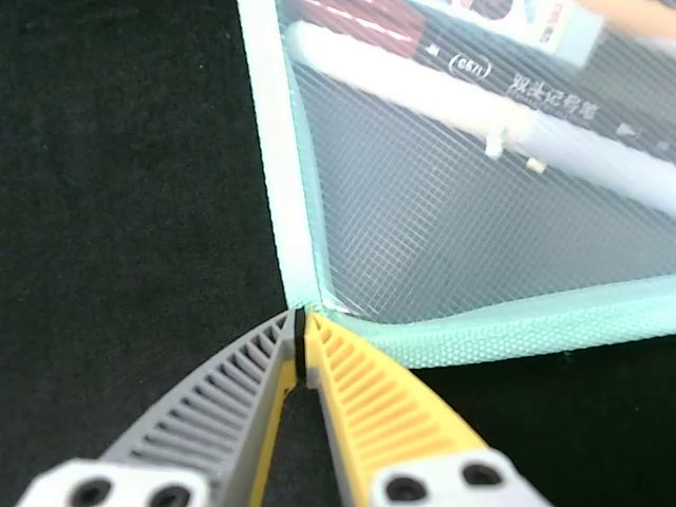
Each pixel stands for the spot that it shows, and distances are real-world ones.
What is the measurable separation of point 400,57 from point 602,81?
0.057m

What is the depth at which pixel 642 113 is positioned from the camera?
0.135 meters

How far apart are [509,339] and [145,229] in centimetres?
10.8

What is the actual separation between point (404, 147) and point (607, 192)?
58mm

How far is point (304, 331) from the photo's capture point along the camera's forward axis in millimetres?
120

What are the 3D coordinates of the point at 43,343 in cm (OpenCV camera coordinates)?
(-8.3, 2.8, 14.2)

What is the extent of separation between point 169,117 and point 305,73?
0.144 feet

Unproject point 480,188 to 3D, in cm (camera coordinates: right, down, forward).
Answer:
(4.4, -1.7, 13.8)

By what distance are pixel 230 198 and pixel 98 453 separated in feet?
0.271

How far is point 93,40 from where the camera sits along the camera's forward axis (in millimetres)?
152

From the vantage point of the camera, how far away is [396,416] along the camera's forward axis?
0.090 meters

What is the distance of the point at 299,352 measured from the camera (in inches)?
4.61

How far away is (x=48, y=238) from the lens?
145 millimetres

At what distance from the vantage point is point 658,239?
13.3cm

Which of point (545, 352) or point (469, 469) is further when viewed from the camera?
point (545, 352)

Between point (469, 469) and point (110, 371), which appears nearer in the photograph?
point (469, 469)

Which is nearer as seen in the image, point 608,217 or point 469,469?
point 469,469

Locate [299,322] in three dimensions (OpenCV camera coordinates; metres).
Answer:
(-0.007, 0.019, 0.121)

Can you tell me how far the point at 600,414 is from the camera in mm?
133

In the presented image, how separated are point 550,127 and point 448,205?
0.036 m

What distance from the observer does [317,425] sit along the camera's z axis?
5.38 inches
